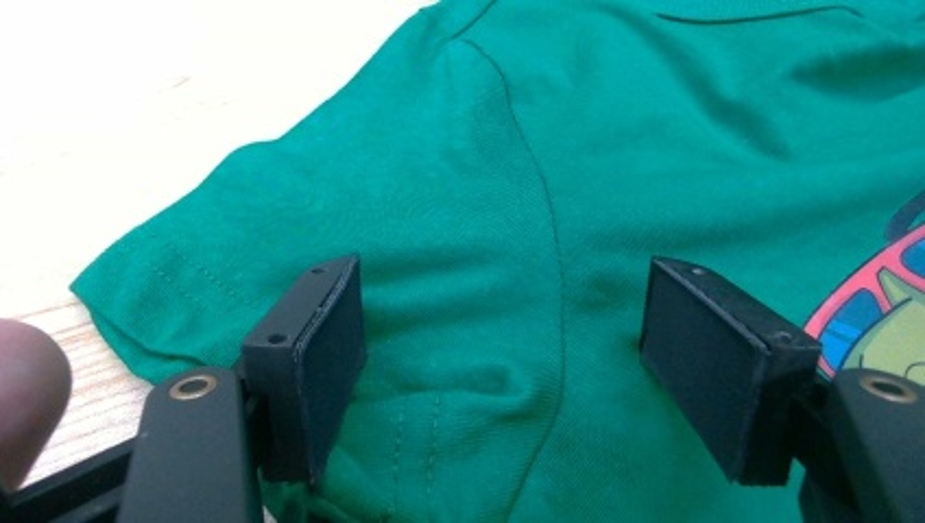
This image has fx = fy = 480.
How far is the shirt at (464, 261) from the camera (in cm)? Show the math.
Real span ≈ 17.2 cm
Edge pixels: (94, 261), (862, 261)
Span in the image = 862 − 94 = 768 px
Distance from the camera = focal length × real span / span in the image = 480 × 17.2 / 768 = 10.8 cm
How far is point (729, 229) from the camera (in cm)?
10.7
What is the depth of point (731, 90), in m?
0.140
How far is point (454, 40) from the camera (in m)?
0.159
